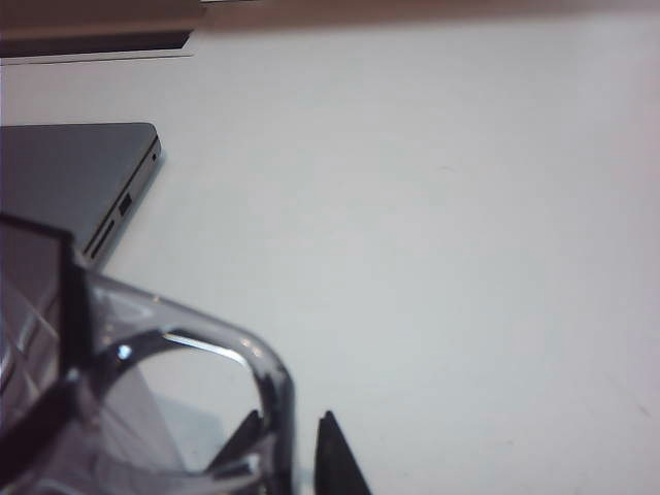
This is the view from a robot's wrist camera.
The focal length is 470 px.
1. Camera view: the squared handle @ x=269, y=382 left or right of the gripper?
Left, I think.
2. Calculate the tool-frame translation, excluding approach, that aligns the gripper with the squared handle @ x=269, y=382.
Shift 0.7in to the left and 2.0in down.
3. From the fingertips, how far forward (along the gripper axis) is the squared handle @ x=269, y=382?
About 2.3in, forward only.
